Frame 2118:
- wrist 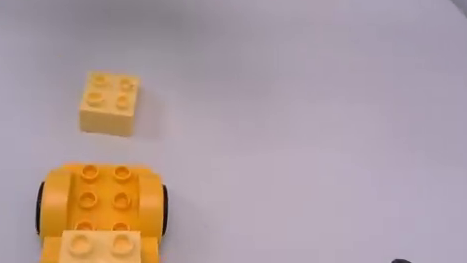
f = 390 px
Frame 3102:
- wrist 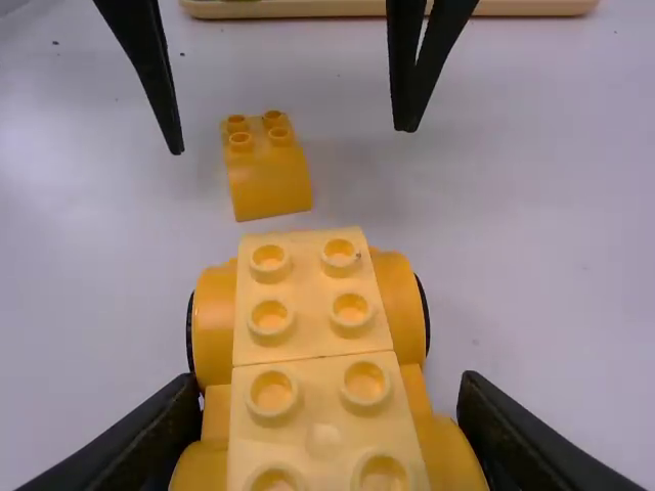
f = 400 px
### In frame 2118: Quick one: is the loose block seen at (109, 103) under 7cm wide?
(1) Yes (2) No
1

